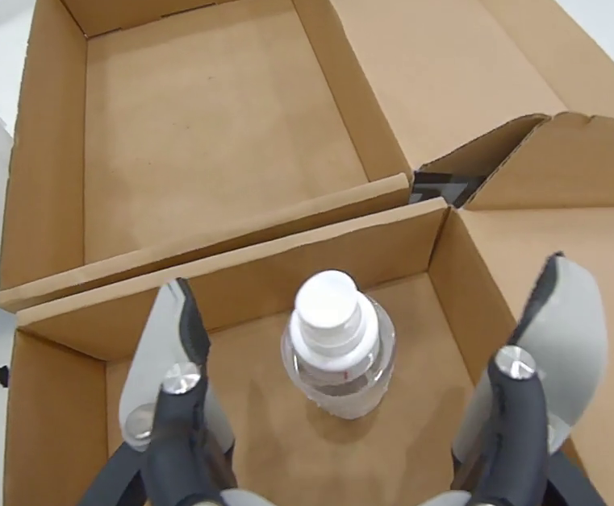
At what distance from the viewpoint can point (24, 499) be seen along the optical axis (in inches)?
6.39

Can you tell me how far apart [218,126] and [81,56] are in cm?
16.5

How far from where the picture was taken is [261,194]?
0.937 ft

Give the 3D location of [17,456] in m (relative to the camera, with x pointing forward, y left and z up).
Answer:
(0.167, 0.121, -0.084)

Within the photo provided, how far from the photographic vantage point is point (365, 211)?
19.8 centimetres

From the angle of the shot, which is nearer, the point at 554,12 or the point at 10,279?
the point at 10,279

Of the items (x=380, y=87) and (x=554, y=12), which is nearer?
(x=380, y=87)

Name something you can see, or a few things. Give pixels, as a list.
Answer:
- small clear bottle (336, 358)

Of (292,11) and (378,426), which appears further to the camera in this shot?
(292,11)

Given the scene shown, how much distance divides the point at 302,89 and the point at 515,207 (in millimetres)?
212

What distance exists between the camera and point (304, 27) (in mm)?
362

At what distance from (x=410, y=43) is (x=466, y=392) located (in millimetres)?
239

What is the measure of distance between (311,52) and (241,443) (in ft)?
1.035

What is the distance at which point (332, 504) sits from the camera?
0.622 feet

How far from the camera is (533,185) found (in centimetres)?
17.9

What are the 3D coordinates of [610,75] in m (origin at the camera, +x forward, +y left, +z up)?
(0.305, -0.268, 0.161)

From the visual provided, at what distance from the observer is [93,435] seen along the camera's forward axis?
21.5 cm

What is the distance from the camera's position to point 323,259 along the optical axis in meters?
0.198
